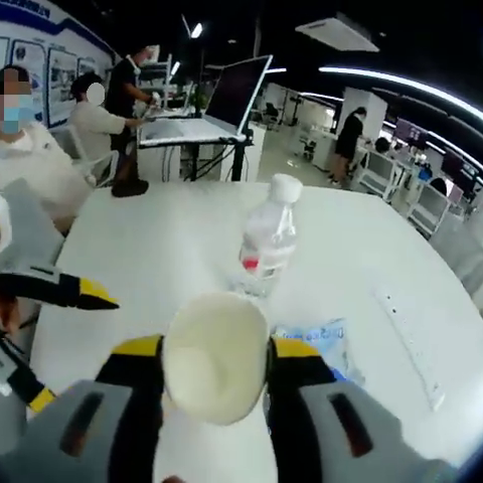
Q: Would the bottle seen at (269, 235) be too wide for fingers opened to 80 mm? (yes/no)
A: No.
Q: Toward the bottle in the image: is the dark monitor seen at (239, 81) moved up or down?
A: Down.
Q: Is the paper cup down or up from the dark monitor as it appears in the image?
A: Down.
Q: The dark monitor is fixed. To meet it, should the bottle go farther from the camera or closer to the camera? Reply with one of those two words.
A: Farther.
